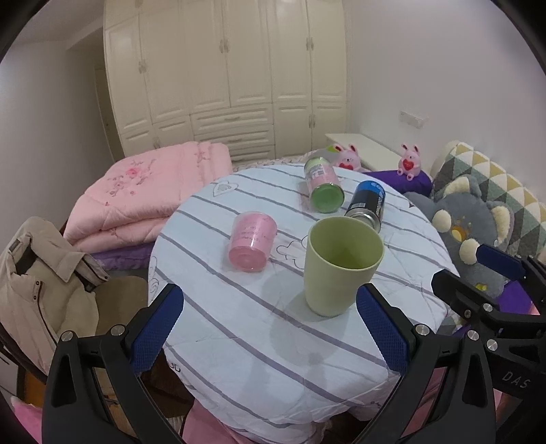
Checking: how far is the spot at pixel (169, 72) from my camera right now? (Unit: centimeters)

The range from the camera to the spot at pixel (169, 72) is 140.2 centimeters.

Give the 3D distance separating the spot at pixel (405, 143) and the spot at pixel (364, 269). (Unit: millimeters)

The direct distance between the spot at pixel (405, 143) and the spot at pixel (364, 269) works out to 1509 millimeters.

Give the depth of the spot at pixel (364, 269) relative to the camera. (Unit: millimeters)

Relative to the camera, the spot at pixel (364, 269) sits at a depth of 165 millimeters.

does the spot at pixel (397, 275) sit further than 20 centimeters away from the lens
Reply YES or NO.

YES.

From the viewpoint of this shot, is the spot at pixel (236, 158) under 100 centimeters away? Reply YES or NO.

NO.

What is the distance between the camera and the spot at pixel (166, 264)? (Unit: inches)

From the viewpoint of this photo, the spot at pixel (166, 264) is 12.3 inches away.

